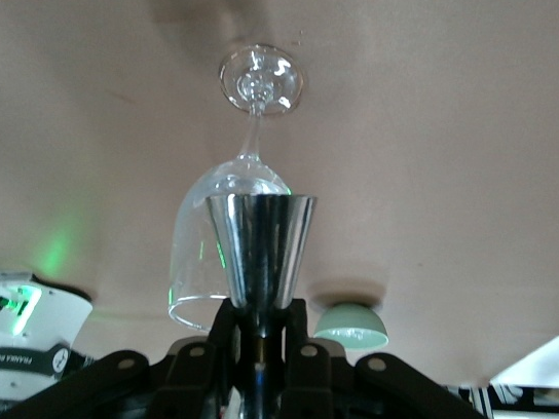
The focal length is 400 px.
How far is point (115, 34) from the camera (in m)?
0.30
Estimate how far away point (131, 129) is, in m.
0.39
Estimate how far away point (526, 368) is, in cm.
104.2
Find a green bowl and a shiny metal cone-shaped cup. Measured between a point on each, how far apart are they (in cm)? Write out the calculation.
Green bowl: pixel (349, 324), depth ≈ 67.4 cm
Shiny metal cone-shaped cup: pixel (260, 228), depth ≈ 12.8 cm
Gap in the image plane ≈ 24.7 cm
Depth gap = 67.4 - 12.8 = 54.6 cm
Total distance = √(gap in the image plane² + depth gap²) = √(24.7² + 54.6²) = 59.9 cm
